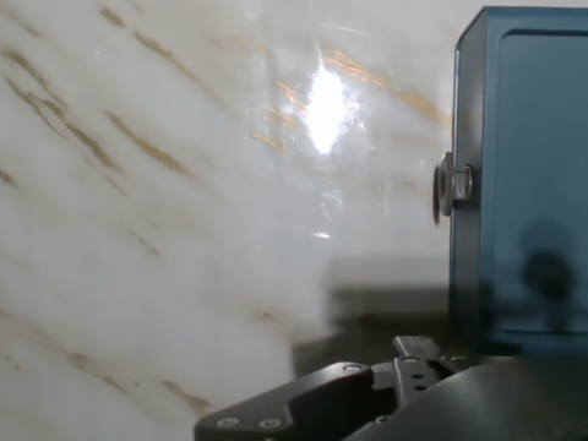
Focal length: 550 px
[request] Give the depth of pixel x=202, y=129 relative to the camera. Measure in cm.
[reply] 40.0 cm
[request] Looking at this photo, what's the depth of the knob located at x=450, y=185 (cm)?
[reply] 33.8 cm
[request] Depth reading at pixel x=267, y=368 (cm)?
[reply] 40.3 cm
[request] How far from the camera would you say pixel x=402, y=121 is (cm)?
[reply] 39.1 cm
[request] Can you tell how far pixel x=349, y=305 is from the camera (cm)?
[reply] 39.9 cm
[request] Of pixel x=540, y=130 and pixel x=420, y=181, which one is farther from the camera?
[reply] Pixel x=420, y=181
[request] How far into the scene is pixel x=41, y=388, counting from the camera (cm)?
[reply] 41.5 cm
